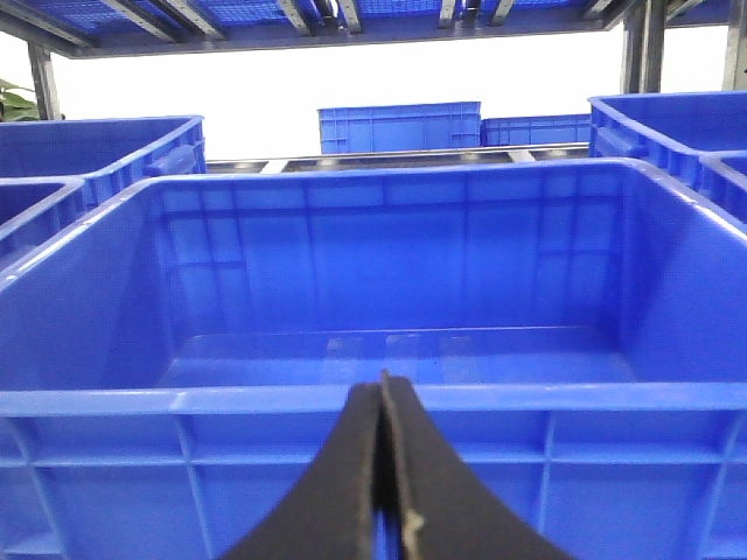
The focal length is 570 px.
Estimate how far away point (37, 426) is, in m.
0.22
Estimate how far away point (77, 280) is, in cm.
38.1
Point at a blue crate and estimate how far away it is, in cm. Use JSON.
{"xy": [439, 125], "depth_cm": 143.9}
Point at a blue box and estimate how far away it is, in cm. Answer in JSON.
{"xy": [553, 128], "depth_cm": 168.0}
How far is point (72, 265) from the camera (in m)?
0.38
